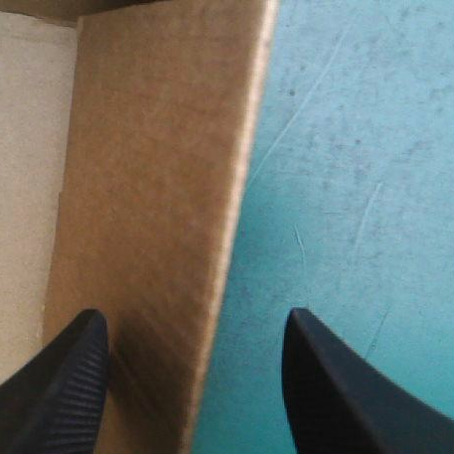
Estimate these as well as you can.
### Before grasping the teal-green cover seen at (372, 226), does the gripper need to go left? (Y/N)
N

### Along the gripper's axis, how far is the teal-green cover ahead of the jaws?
7.6 cm.

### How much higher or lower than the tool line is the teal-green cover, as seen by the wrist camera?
The teal-green cover is 0.1 cm up.

